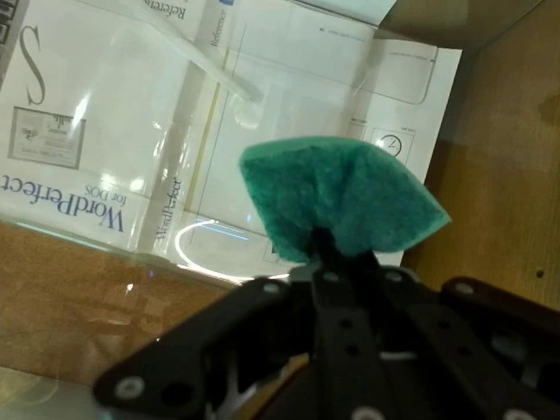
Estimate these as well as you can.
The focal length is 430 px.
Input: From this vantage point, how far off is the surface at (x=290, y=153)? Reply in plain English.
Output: Along the camera's viewing axis, the surface at (x=290, y=153) is 153 mm out.
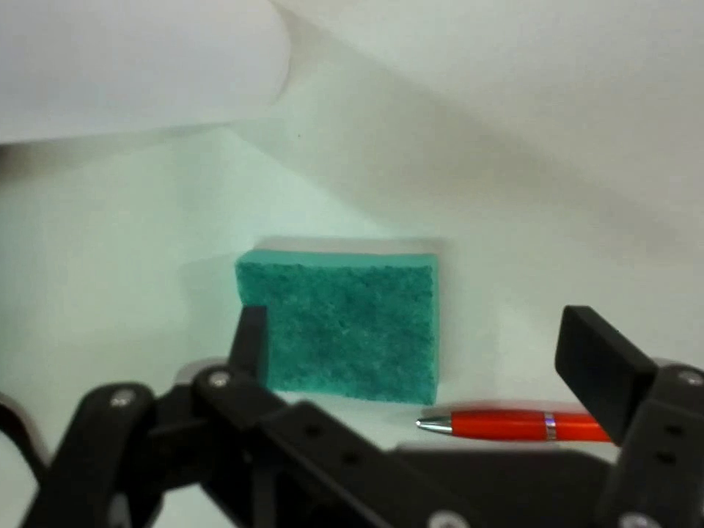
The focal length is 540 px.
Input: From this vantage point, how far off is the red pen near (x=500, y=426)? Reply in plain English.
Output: Along the camera's viewing axis, the red pen near (x=500, y=426) is 226 mm out.
